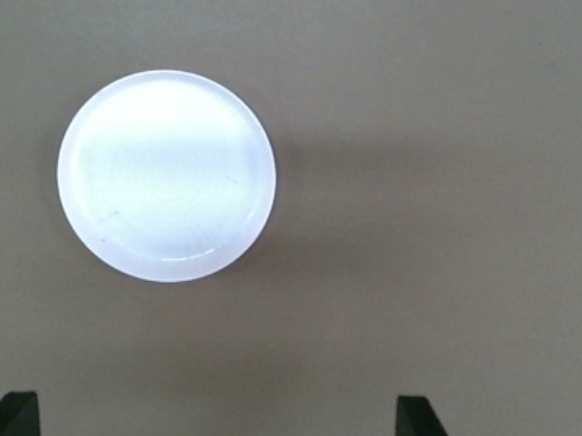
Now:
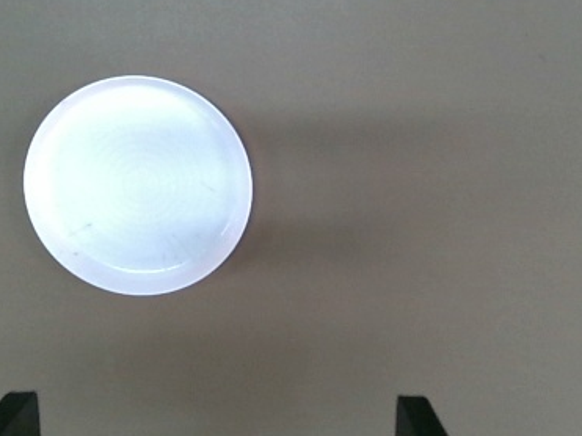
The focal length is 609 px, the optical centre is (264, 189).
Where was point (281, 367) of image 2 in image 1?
[295, 357]
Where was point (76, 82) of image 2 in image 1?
[111, 75]
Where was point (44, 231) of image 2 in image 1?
[74, 217]
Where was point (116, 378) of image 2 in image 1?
[136, 363]
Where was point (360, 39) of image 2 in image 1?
[382, 43]
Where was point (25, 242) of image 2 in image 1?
[55, 227]
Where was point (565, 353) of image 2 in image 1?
[569, 352]
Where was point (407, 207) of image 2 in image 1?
[421, 205]
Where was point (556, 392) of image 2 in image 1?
[559, 390]
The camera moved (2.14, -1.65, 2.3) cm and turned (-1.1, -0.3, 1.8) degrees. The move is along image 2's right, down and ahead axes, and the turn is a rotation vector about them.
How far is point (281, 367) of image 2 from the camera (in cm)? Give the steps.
Same point in image 1: (295, 357)
Lens distortion: small
Corrected for the turn = (295, 357) rotated by (1.1, 0.3, -1.8) degrees = (303, 343)
Parallax in y = 343 - 367 = -24 px
Pixels from centre = 343 - 189 = 154 px
Depth = (focal length × move down - pixels from centre × move ahead) / parallax = (609 × (-1.65) - 154 × 2.3) / (-24) = (-1004.85 - 354.2) / (-24) = -1359.05 / (-24) = 56.6 cm
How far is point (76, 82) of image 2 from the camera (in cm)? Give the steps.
Same point in image 1: (111, 75)
Lens distortion: small
Corrected for the turn = (111, 75) rotated by (1.1, 0.3, -1.8) degrees = (110, 68)
Parallax in x = 110 - 76 = 34 px
Pixels from centre = 110 - 264 = -154 px
Depth = (focal length × move right - pixels from centre × move ahead) / parallax = (609 × 2.14 - (-154) × 2.3) / 34 = (1303.26 - (-354.2)) / 34 = 1657.46 / 34 = 48.7 cm
